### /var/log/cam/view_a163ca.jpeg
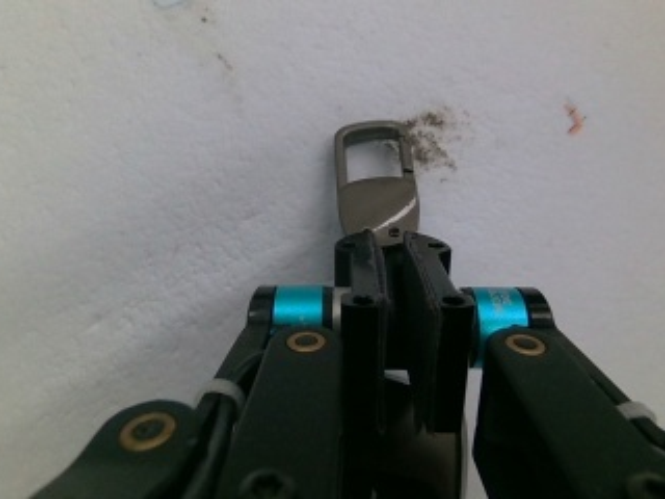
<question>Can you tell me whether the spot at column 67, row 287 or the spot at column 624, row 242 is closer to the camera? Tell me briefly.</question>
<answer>The spot at column 67, row 287 is nearer the lens.</answer>
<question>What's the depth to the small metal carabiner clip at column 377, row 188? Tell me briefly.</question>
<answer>Maybe 110 millimetres.</answer>
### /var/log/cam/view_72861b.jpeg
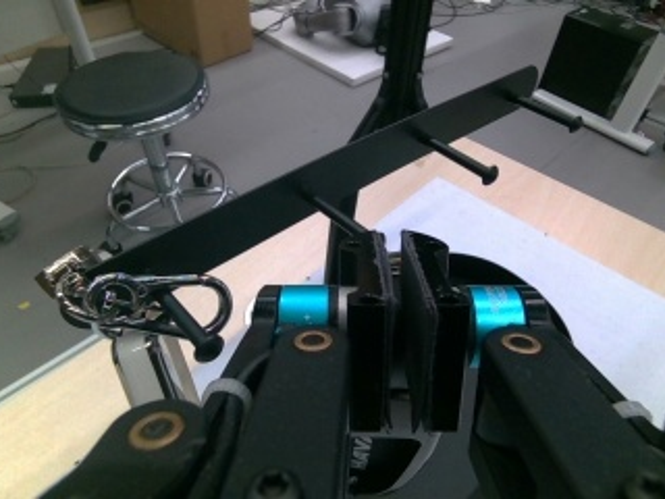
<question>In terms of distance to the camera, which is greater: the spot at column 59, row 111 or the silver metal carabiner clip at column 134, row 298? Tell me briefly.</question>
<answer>The spot at column 59, row 111 is further away.</answer>
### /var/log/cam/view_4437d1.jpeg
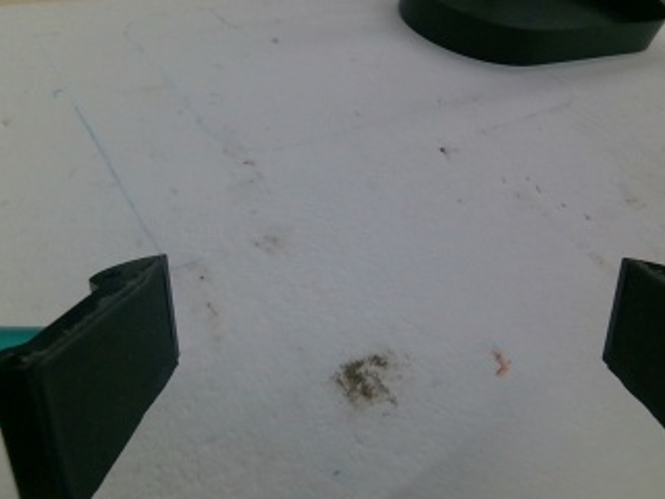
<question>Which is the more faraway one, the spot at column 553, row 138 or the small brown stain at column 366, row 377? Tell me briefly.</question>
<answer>The spot at column 553, row 138 sits farther back.</answer>
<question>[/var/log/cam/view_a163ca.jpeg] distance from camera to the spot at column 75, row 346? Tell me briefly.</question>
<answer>Estimated at 114 millimetres.</answer>
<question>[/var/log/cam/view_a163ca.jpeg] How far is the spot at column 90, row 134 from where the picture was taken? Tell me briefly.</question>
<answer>It's roughly 127 millimetres from the lens.</answer>
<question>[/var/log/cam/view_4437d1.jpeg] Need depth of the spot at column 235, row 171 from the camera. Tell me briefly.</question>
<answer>That's 228 millimetres.</answer>
